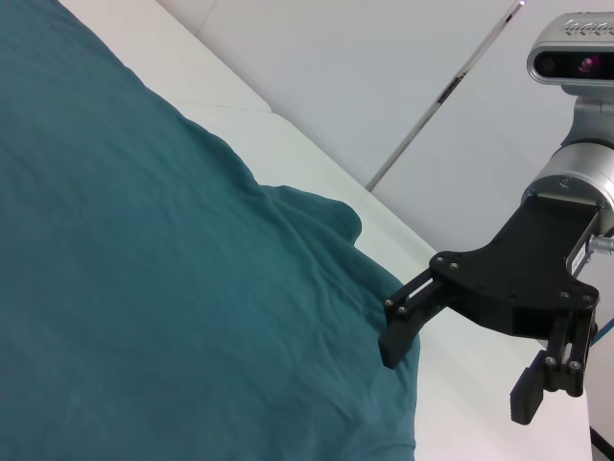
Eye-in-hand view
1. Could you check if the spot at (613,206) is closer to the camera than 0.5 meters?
yes
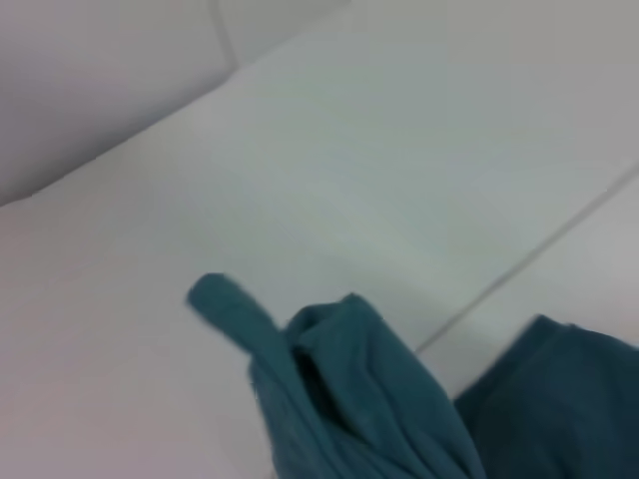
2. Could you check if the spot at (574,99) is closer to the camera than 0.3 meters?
no
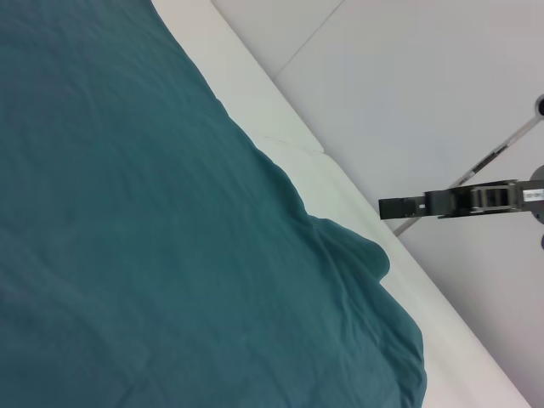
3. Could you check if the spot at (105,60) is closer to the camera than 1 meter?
yes
